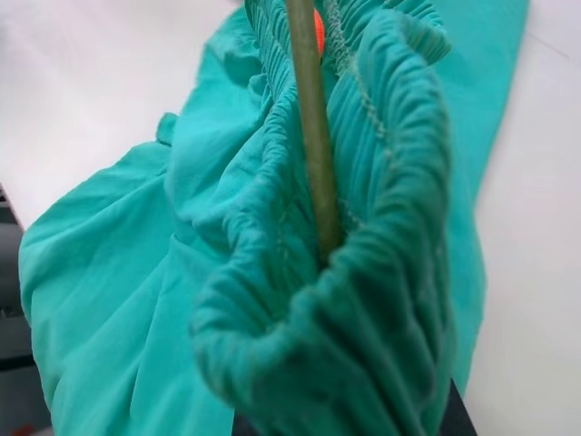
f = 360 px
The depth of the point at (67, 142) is 0.225 meters.
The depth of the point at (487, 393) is 0.170 meters.
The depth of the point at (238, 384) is 0.064 meters.
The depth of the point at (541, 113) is 0.244 meters.
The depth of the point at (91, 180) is 0.194 meters.
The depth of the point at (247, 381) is 0.063 meters.
